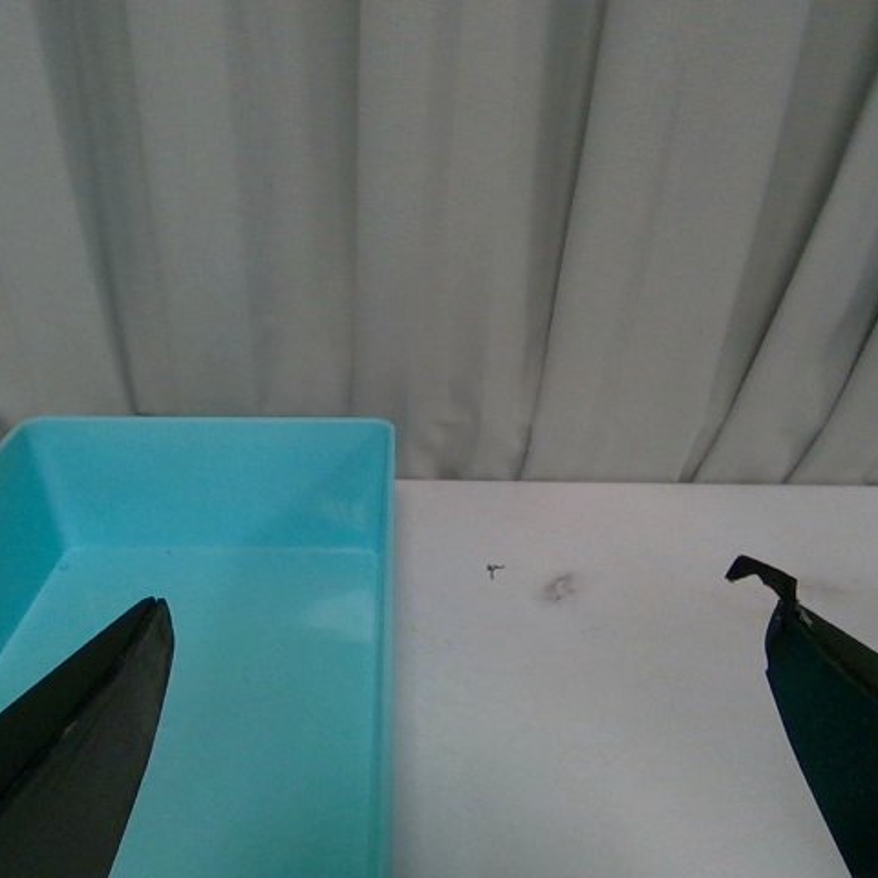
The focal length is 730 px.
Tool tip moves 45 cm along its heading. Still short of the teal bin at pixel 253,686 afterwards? No
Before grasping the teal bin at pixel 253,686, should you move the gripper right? No
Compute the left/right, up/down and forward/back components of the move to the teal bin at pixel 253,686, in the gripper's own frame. Left: 8.5 cm, down: 25.2 cm, forward: 21.2 cm
